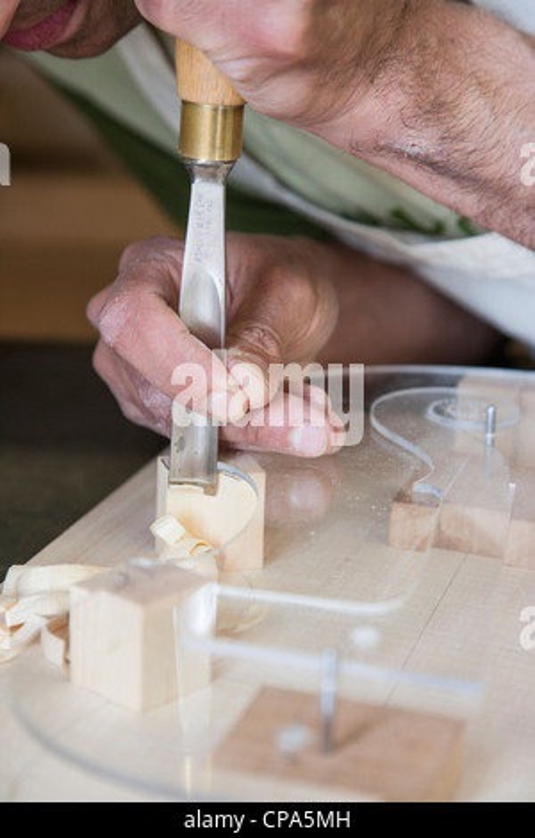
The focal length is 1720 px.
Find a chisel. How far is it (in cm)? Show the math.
Position in the image: (202, 241)
Edges: (195, 484), (209, 63)
Span in pixels = √((209 - 195)² + (484 - 63)²) = 421 px
Physical span ≈ 19.7 cm
Depth = focal length × physical span / span in pixels = 1720 × 19.7 / 421 = 80.5 cm
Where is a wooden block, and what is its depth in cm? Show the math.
Position in the image: (353, 755)
Edges: (222, 746), (460, 760)
Span in pixels = √((460 - 222)² + (760 - 746)²) = 238 px
Physical span ≈ 9.2 cm
Depth = focal length × physical span / span in pixels = 1720 × 9.2 / 238 = 66.5 cm
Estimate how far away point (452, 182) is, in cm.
90.4
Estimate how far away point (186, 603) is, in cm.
70.8
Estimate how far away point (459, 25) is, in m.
0.87
